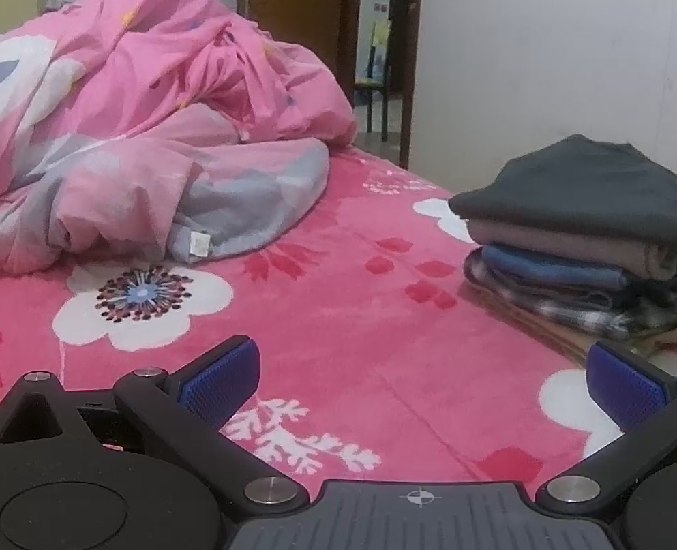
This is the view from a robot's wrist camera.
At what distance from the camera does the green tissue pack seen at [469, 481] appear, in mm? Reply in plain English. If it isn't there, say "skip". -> skip
Give the pixel coordinates of the crumpled pink duvet. If it isn't there, say "skip". -> [135, 123]
